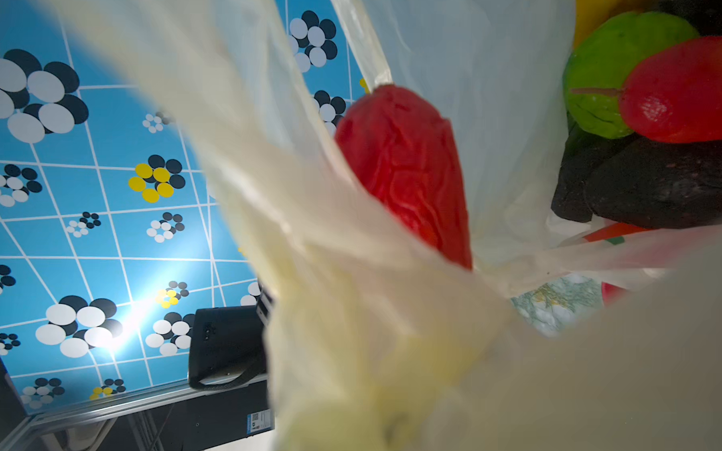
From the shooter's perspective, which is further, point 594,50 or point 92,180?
point 92,180

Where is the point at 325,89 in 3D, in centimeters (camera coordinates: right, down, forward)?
(-7.4, -28.7, 61.1)

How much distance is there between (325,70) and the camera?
1.973ft

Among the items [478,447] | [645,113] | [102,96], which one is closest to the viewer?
[478,447]

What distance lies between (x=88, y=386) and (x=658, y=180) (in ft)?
3.640

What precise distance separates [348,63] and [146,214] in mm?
536

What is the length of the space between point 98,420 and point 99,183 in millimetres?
568

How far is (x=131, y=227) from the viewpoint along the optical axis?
63.5 centimetres

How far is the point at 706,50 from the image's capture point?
0.108 m

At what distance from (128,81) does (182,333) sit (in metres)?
0.539

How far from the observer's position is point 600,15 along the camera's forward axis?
0.589 ft

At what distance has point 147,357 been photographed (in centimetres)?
74.5

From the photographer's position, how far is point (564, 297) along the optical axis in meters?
0.299

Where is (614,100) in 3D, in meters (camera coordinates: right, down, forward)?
(0.163, -0.076, 0.154)

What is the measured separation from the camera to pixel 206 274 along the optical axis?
69.1 centimetres

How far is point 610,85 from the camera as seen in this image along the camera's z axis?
154 millimetres

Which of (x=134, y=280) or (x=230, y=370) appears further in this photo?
(x=134, y=280)
